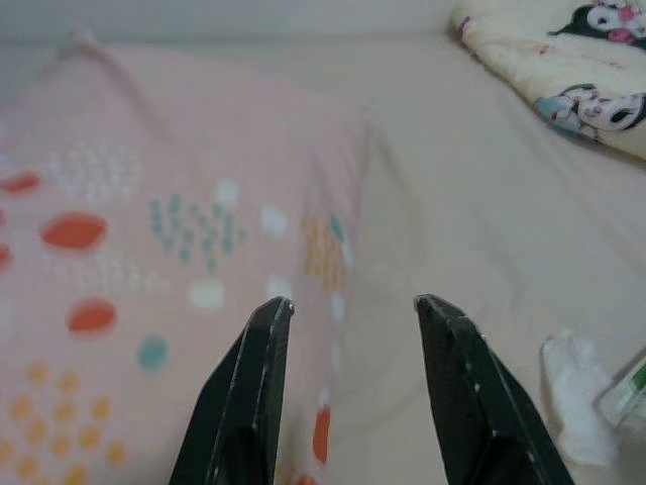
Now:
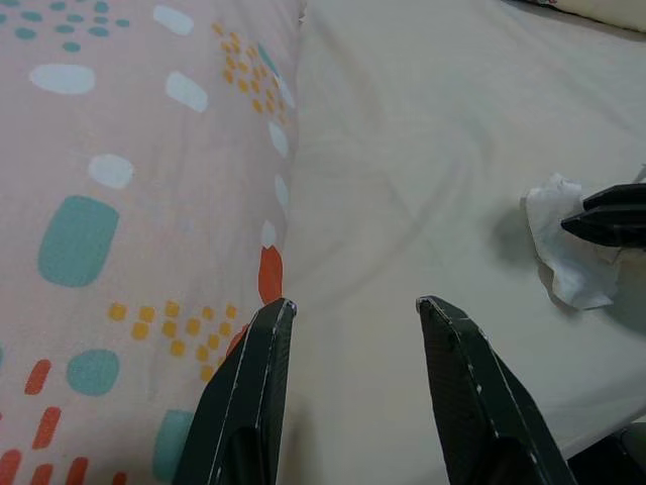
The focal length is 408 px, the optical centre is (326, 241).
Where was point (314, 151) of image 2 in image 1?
[365, 279]
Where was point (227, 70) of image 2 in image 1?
[308, 260]
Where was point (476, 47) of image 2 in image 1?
[521, 181]
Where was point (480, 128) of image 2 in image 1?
[513, 270]
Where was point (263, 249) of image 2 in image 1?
[319, 410]
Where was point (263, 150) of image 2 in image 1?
[327, 323]
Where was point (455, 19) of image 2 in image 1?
[506, 149]
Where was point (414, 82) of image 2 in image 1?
[459, 215]
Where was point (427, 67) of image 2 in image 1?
[473, 200]
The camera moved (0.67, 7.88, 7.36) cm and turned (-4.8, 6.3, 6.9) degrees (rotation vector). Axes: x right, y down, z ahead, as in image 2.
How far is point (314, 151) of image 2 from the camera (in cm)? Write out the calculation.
Match in image 1: (365, 279)
Lens distortion: small
Corrected for the turn = (365, 279) rotated by (4.8, -6.3, -6.9) degrees = (322, 242)
Parallax in y = 242 − 151 = 91 px
Pixels from centre = 242 − 241 = 1 px
Depth = (focal length × move down − pixels from centre × move ahead) / parallax = (408 × 7.88 − 1 × 7.36) / 91 = (3215.04 − 7.36) / 91 = 3207.68 / 91 = 35.2 cm
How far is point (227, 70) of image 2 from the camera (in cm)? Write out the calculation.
Match in image 1: (308, 260)
Lens distortion: small
Corrected for the turn = (308, 260) rotated by (4.8, -6.3, -6.9) degrees = (263, 231)
Parallax in y = 231 − 70 = 161 px
Pixels from centre = 231 − 241 = -10 px
Depth = (focal length × move down − pixels from centre × move ahead) / parallax = (408 × 7.88 − (-10) × 7.36) / 161 = (3215.04 − (-73.6)) / 161 = 3288.64 / 161 = 20.4 cm
